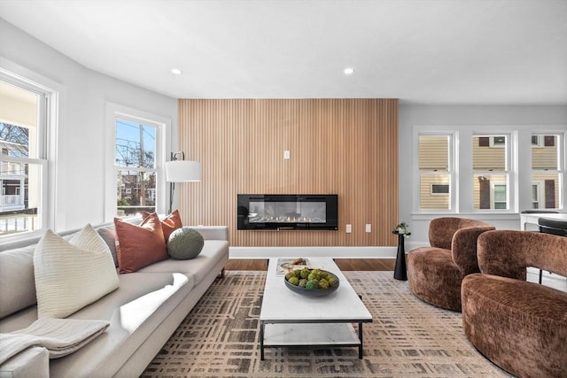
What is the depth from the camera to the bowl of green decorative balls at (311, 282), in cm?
163.2
